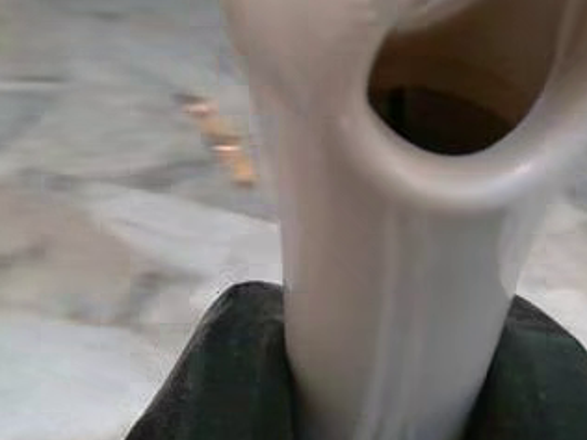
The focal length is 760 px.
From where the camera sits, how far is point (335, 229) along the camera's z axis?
60 millimetres

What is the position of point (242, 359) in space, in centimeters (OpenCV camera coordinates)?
(-0.5, 1.4, 7.5)

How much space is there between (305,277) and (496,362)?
0.084 feet

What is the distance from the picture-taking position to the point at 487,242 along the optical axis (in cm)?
6.0

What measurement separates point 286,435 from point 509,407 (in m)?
0.022

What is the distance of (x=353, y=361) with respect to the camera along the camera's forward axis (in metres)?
0.067

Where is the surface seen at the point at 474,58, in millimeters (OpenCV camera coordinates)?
(15, -13, 61)

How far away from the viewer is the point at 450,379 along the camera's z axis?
0.069 meters

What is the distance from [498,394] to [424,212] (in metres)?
0.027

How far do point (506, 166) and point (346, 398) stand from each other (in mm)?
27

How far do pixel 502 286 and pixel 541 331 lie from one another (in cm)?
2.1

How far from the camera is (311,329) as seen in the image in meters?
0.068

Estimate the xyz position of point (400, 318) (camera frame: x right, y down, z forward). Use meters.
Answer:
(0.009, 0.008, 0.063)

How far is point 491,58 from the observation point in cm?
6.1

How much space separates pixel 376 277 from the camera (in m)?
0.061

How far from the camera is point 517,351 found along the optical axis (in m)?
0.077

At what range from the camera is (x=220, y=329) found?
0.084 m
